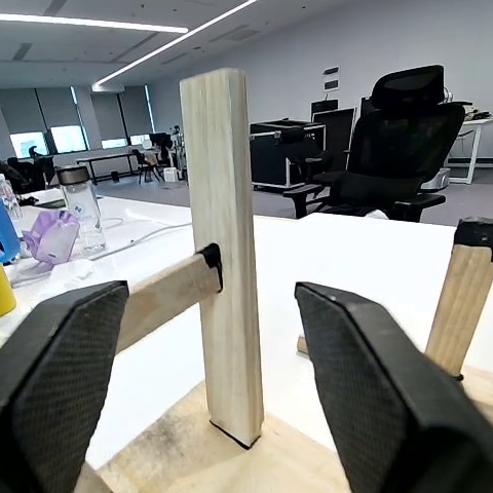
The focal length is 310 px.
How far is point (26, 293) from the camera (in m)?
0.53
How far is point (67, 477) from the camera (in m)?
0.06
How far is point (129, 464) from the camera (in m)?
0.19
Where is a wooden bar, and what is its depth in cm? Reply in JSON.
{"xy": [214, 98], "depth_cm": 16.2}
